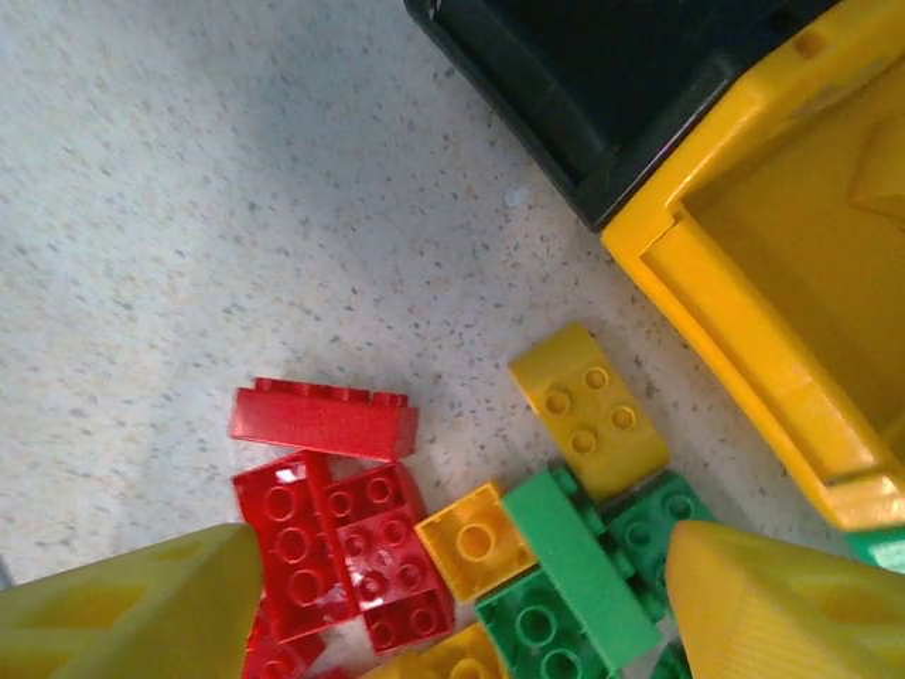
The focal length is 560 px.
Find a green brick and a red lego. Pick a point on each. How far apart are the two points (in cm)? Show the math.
Green brick: at (563, 534), depth: about 18.0 cm
Red lego: at (341, 420), depth: about 19.7 cm
Gap in the image plane: about 8.3 cm
Depth gap = 19.7 - 18.0 = 1.7 cm
Distance = sqrt(gap in the image plane^2 + depth gap^2) = sqrt(8.3^2 + 1.7^2) = 8.5 cm
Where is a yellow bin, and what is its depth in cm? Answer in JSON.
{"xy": [761, 236], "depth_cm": 20.2}
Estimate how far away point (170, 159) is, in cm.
25.8
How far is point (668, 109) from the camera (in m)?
0.155
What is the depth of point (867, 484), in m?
0.155
